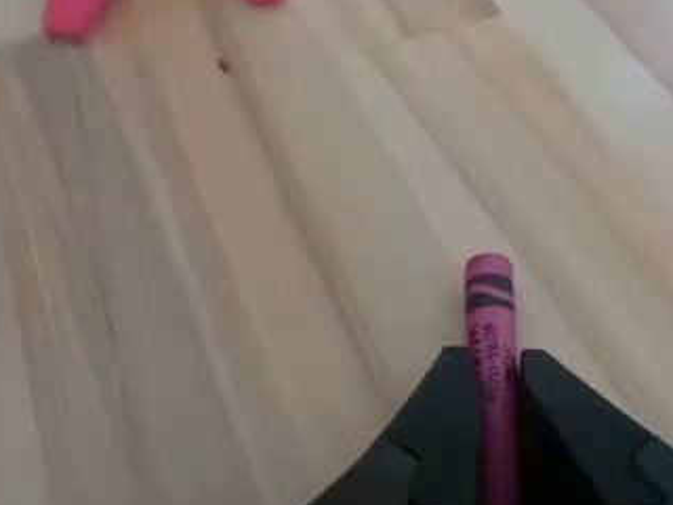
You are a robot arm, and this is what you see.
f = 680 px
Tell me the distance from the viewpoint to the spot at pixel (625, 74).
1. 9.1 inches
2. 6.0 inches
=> 2
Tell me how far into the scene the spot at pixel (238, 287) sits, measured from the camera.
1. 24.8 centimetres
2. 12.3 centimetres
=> 2
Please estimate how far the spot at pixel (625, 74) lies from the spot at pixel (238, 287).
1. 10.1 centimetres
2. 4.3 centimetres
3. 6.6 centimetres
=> 1
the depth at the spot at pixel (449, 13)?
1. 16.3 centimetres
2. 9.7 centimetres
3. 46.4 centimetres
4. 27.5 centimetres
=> 1
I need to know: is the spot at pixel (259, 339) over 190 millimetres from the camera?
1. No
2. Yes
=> 1
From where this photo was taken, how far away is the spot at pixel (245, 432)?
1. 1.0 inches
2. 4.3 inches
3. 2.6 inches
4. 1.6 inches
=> 2
